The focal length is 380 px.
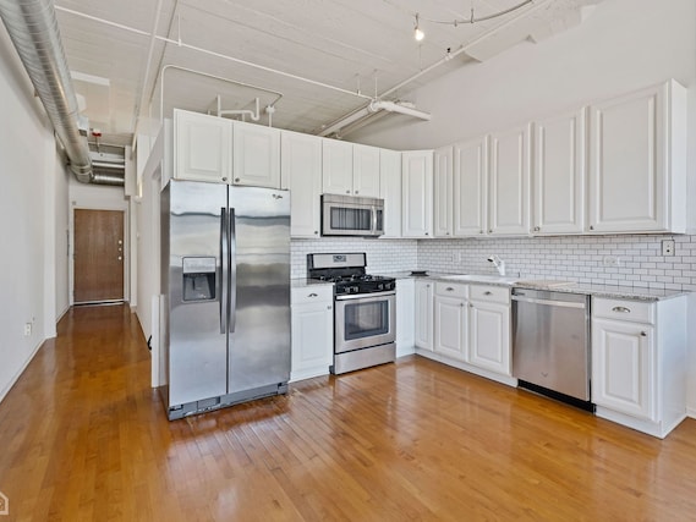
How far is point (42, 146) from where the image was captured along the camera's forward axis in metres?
5.22

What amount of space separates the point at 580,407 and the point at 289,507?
2334 millimetres

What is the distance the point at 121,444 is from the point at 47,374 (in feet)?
6.83

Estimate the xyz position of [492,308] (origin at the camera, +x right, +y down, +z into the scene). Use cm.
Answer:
(135, 44, 349)

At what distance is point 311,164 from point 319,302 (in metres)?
1.46

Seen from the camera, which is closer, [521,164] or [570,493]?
[570,493]

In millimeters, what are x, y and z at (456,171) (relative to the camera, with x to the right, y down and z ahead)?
(1217, -993, 4191)

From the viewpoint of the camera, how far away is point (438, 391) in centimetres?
336

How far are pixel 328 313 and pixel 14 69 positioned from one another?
12.6ft

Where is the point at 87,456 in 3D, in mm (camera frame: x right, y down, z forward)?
(-1595, 1202, 2401)

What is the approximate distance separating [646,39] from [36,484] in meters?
5.04

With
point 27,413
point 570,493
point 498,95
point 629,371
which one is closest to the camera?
point 570,493

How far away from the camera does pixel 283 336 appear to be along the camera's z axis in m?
3.39

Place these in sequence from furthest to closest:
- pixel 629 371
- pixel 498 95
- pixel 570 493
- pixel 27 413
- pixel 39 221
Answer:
pixel 39 221, pixel 498 95, pixel 27 413, pixel 629 371, pixel 570 493

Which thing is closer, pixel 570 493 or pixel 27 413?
pixel 570 493

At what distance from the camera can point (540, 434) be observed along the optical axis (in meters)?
2.55

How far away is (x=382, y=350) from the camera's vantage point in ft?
13.6

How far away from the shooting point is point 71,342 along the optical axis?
5.23 metres

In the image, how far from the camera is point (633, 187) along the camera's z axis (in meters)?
2.75

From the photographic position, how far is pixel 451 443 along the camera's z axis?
248 centimetres

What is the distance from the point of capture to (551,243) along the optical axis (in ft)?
12.0

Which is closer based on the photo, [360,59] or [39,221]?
[360,59]

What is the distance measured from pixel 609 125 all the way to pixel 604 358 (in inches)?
69.9
